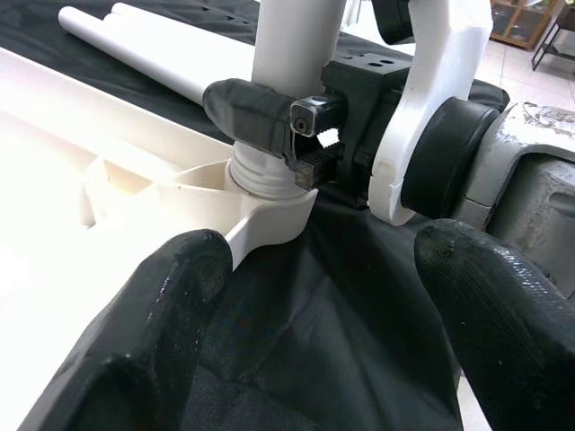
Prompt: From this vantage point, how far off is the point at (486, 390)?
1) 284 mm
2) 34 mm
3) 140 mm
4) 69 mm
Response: 4)

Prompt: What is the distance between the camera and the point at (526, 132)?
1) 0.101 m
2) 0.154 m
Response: 1)

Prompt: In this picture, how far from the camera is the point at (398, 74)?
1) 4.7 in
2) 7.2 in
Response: 1)

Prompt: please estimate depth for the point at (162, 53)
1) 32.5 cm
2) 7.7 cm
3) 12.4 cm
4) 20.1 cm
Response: 1)

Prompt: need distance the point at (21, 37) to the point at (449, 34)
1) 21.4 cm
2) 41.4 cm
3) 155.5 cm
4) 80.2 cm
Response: 2)

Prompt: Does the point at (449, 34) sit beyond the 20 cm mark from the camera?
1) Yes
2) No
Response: 2)

